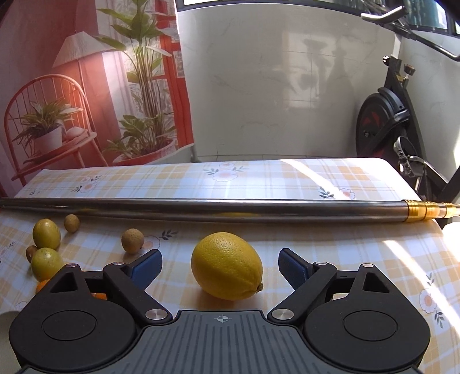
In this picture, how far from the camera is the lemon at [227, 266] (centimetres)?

15.0 cm or so.

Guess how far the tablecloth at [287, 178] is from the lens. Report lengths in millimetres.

I'd say 317 mm.

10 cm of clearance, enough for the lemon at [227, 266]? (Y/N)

Y.

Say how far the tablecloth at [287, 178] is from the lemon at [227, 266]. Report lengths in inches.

roughly 8.3 in

